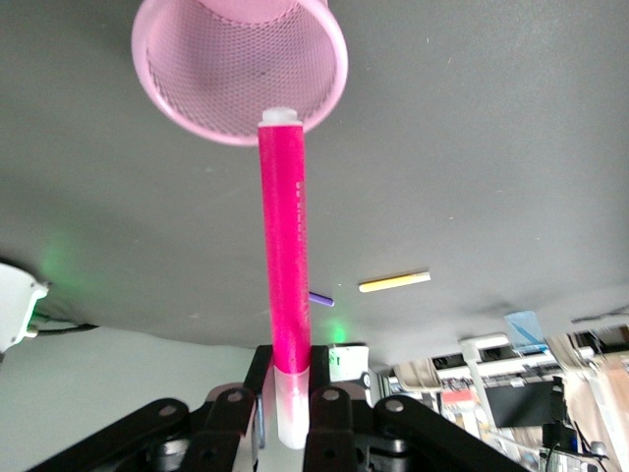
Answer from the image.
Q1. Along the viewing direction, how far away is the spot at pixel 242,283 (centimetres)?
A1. 67 cm or so.

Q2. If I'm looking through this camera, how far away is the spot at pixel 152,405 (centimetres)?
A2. Somewhere near 11 cm.

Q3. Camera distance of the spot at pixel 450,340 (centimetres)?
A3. Estimated at 140 cm.

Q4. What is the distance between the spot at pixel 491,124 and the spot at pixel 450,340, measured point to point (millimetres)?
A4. It comes to 1201 mm.

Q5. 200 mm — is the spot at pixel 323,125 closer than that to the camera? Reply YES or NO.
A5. NO.

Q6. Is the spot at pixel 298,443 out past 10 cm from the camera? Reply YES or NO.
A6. YES.

